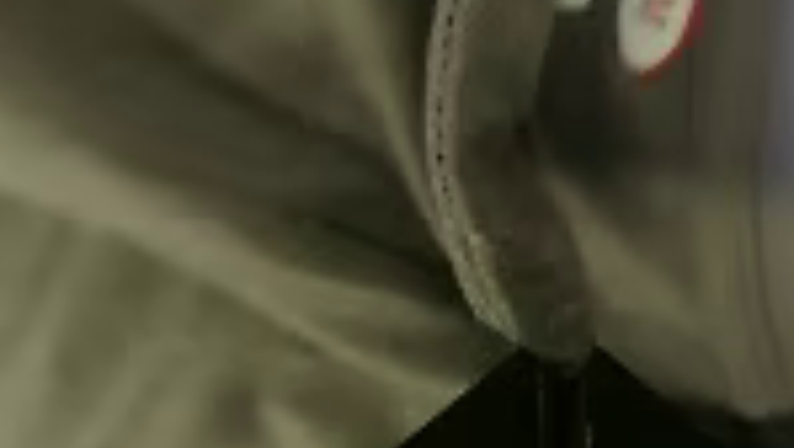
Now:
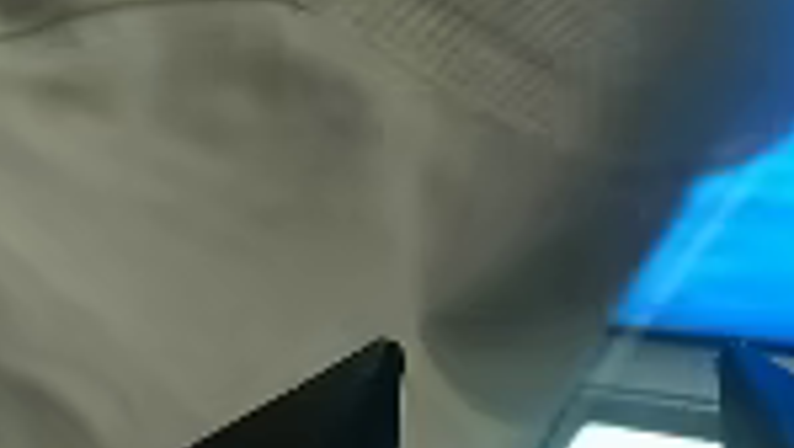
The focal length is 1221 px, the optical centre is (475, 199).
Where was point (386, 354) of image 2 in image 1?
on the gripper
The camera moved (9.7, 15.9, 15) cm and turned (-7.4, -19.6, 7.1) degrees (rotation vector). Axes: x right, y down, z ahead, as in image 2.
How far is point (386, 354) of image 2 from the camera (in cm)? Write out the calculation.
In image 1: it moves with the camera, so can't triangulate
Depth by eye: about 15.7 cm
